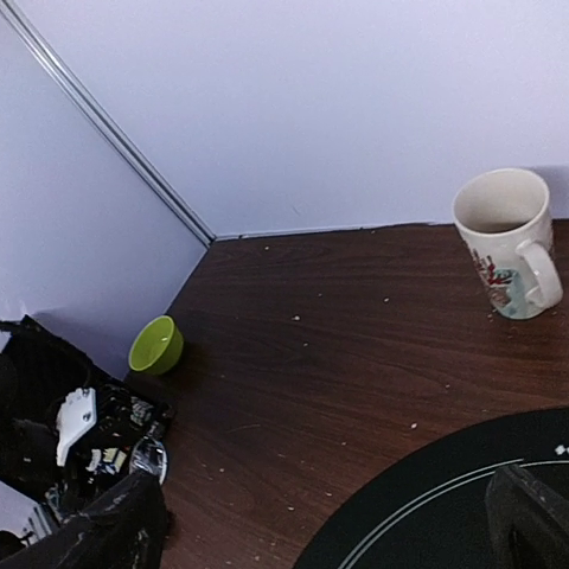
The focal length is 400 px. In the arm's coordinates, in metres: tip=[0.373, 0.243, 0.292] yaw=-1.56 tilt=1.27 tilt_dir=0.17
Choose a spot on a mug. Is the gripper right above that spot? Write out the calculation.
Mug: pixel (502, 218)
Going straight down, the gripper lands at: (485, 561)
Gap right in the image ~ 0.110 m
Gap up in the image ~ 0.278 m
Image right, in the arm's axes = (cos(yaw), sin(yaw)) = (cos(-1.56), sin(-1.56)) = (0.011, -1.000)
Image up, in the arm's axes = (-sin(yaw), cos(yaw)) = (1.000, 0.011)
Move = gap right * image right + gap up * image up = 0.110 * (0.011, -1.000) + 0.278 * (1.000, 0.011) = (0.279, -0.107) m
Target = tip + move = (0.373, 0.243) + (0.279, -0.107) = (0.652, 0.136) m
Length of the move = sqrt(0.279**2 + (-0.107)**2) = 0.299 m
Lined up (within 0.02 m)? 0.299 >= 0.02, so no
